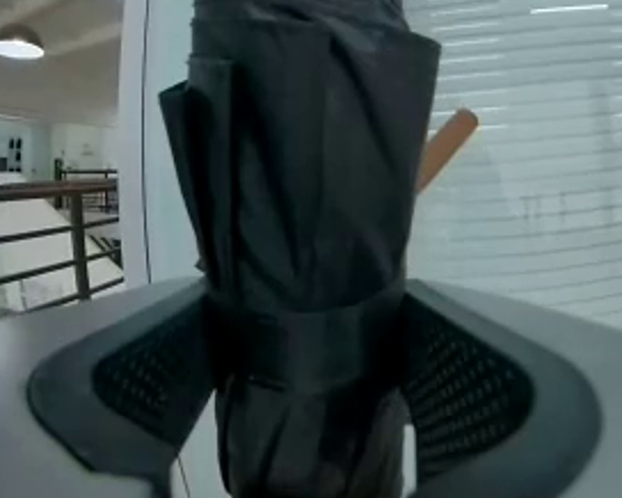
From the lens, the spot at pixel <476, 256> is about 15.8 inches away.
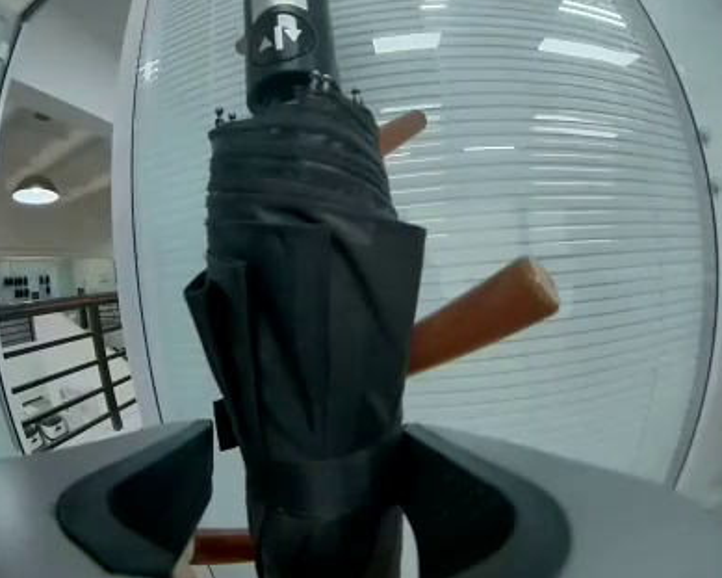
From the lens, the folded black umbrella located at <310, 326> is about 2.8 inches away.
